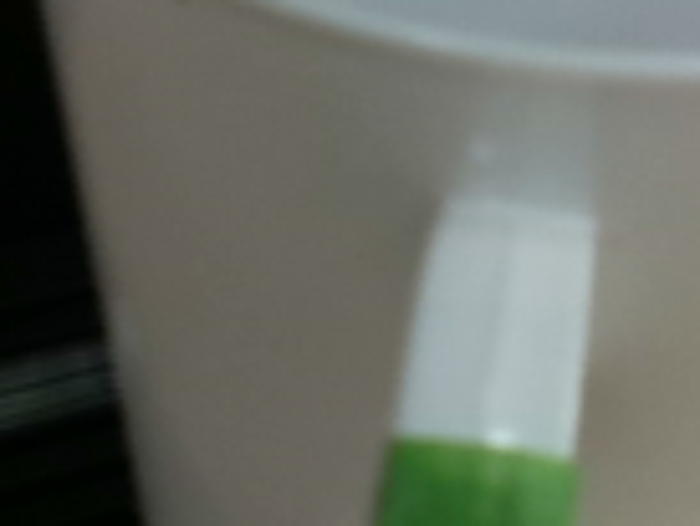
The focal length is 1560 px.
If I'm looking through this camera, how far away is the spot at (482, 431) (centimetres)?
6.4

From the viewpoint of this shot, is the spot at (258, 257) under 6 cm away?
No.

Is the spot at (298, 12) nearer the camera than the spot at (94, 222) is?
Yes.

